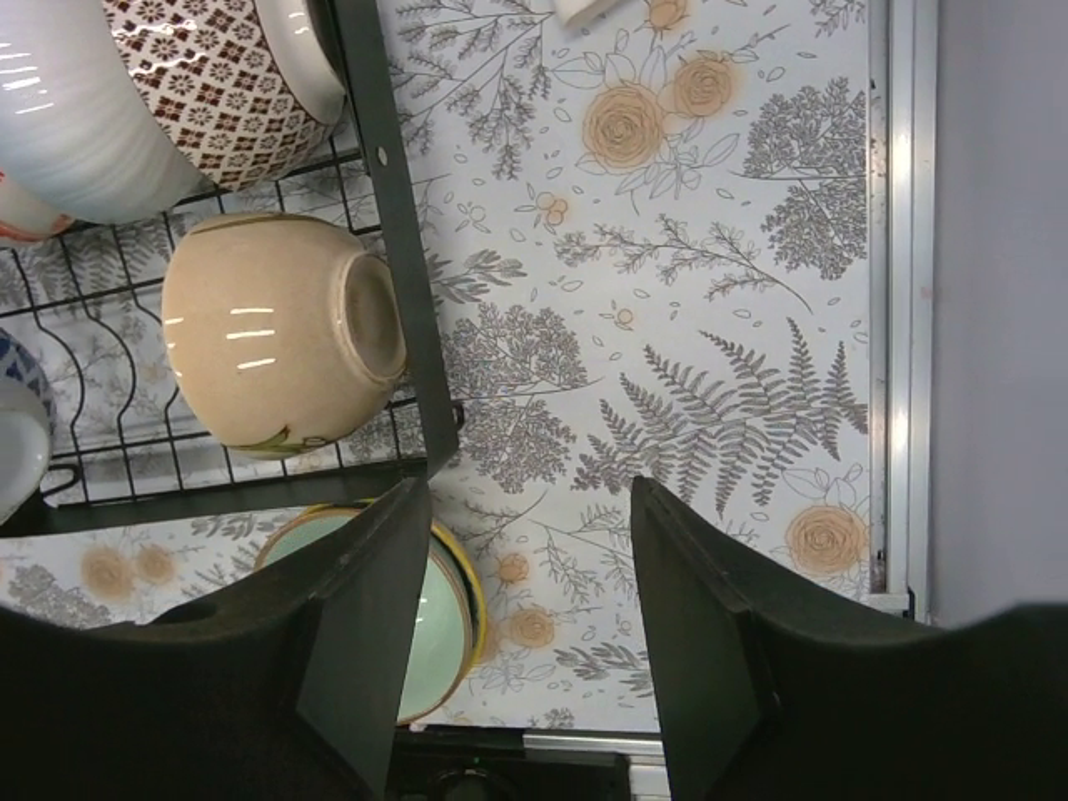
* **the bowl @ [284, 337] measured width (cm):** 9.6
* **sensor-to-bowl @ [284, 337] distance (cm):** 25.7
